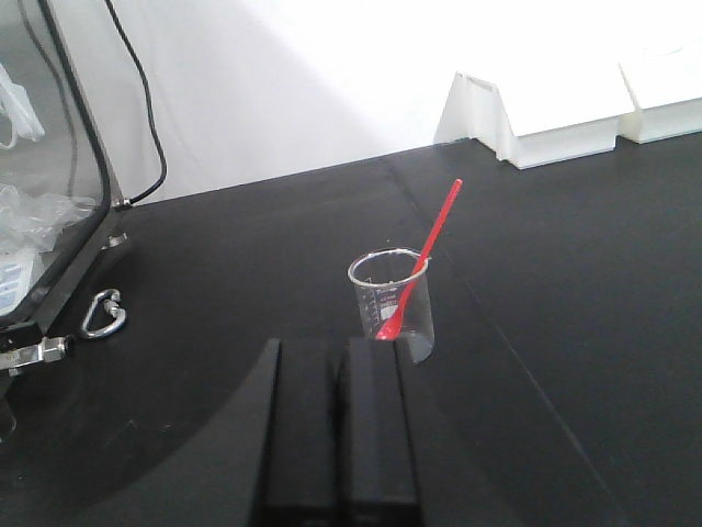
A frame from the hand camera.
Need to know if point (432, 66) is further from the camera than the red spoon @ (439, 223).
Yes.
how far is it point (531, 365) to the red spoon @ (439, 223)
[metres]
0.117
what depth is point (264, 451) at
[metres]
0.078
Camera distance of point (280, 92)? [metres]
0.858
